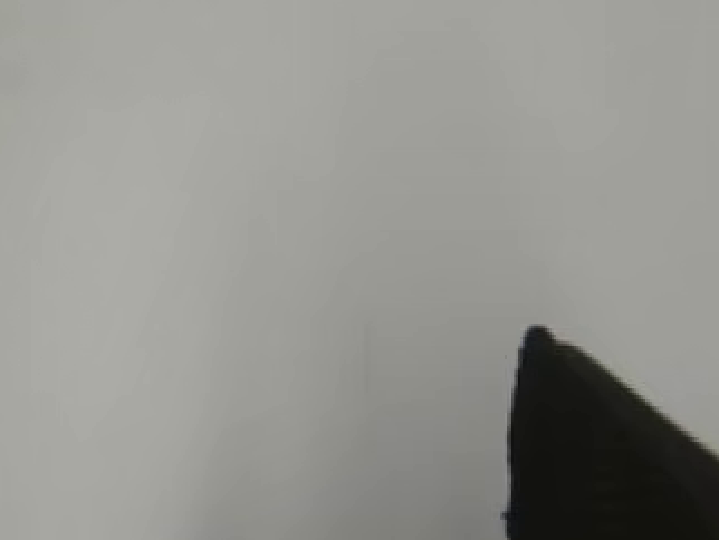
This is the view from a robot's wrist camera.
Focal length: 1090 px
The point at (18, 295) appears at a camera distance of 371 millimeters.
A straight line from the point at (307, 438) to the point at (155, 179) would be 114 millimeters long.
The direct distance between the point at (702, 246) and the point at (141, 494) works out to 212 millimeters.
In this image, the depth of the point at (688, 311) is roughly 389 millimeters.
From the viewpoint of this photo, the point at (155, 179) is 400 millimeters away.
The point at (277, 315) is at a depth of 375 millimeters.
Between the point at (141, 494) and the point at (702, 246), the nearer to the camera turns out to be the point at (141, 494).
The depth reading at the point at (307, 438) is 354 millimeters.
